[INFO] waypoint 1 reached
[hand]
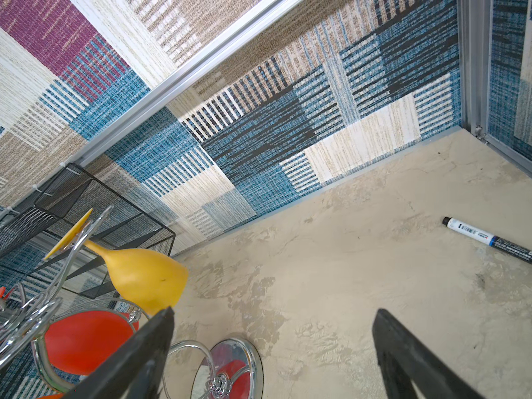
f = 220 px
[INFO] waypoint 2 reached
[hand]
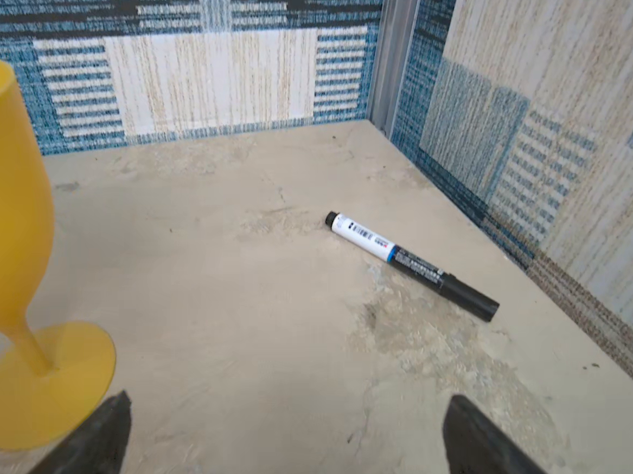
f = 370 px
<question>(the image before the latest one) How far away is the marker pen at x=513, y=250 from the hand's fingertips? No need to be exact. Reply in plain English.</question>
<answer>Approximately 39 centimetres.</answer>
